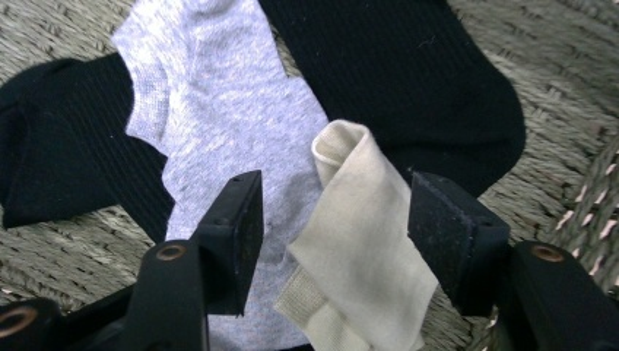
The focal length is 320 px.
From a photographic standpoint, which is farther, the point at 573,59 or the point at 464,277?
the point at 573,59

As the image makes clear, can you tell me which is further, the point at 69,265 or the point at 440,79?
the point at 69,265

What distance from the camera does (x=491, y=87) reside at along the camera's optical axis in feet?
0.467

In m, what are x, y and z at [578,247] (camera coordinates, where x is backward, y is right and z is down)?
(-0.129, 0.111, 0.030)

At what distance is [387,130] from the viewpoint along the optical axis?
143mm

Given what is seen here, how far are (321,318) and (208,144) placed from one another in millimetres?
91

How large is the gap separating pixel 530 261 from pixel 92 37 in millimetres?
201

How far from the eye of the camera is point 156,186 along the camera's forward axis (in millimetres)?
145

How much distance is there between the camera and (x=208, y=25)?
13.8cm

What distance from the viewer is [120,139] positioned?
0.471 feet

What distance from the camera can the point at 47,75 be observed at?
0.484ft

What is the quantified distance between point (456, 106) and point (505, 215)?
0.058 metres

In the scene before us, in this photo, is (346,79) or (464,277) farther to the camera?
(346,79)

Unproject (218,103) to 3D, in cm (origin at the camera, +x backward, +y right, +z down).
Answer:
(-13.8, -3.9, -3.1)

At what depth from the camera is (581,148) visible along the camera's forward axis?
0.146 m

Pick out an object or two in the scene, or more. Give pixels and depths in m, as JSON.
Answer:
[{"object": "folded cream sock", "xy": [358, 242], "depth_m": 0.119}, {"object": "grey sock", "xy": [212, 95], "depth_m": 0.138}]

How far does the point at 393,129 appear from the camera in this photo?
142 mm
